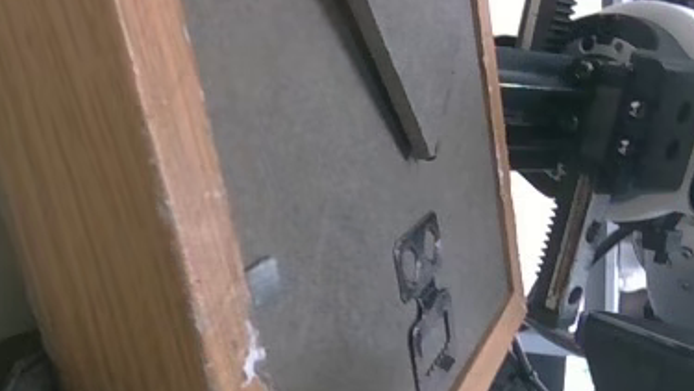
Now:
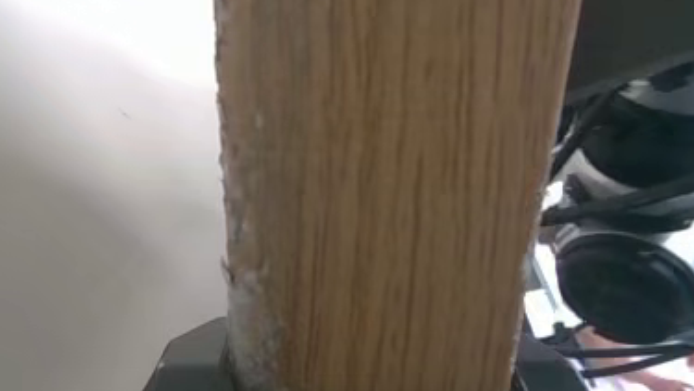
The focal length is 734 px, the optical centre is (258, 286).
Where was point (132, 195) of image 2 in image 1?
hidden
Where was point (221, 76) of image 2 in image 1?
moved
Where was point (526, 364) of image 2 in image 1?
on the gripper
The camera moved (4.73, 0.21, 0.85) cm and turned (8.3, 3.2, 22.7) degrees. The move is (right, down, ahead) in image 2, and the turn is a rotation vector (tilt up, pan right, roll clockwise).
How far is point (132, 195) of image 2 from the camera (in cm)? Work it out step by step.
Match in image 1: hidden, so can't triangulate
Depth ≈ 19.4 cm
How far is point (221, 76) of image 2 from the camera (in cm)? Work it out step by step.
Match in image 1: it moved, so can't triangulate
Depth ≈ 6.0 cm
